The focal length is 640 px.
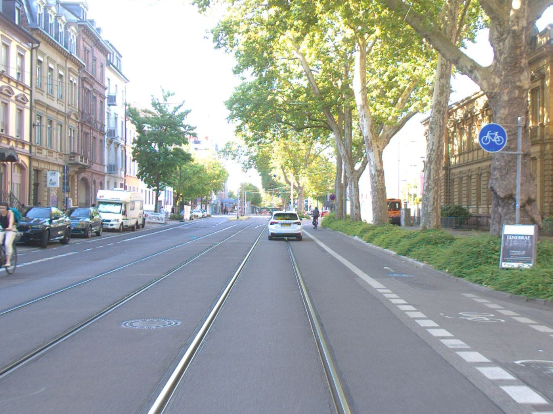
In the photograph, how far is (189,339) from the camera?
771 cm

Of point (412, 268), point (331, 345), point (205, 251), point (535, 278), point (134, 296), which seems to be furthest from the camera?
point (205, 251)

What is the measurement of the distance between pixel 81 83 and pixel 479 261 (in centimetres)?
4746

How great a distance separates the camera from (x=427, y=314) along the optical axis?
950cm

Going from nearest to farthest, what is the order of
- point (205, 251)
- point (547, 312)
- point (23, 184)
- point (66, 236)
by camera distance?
1. point (547, 312)
2. point (205, 251)
3. point (66, 236)
4. point (23, 184)

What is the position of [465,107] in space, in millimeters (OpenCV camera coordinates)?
(15915, -7966, 53424)

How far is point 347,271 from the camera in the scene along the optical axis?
16.3 metres

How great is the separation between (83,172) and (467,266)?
146 ft

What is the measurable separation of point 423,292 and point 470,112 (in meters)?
43.1

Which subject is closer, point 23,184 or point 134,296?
point 134,296

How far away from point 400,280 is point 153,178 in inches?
2325

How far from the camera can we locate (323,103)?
4149 centimetres

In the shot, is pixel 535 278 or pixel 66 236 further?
pixel 66 236

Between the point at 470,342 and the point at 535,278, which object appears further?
the point at 535,278

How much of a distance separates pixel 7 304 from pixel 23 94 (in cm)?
3569

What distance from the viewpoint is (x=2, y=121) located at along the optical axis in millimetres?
39638

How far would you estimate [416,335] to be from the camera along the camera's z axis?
796cm

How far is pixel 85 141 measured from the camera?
5734 centimetres

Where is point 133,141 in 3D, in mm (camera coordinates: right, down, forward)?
(-14841, -6505, 67090)

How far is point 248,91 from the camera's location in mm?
53187

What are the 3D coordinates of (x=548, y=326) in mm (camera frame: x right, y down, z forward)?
(3822, 1599, 8872)

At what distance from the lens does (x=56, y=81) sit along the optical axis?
4913 centimetres

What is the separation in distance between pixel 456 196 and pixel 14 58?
36.5 m
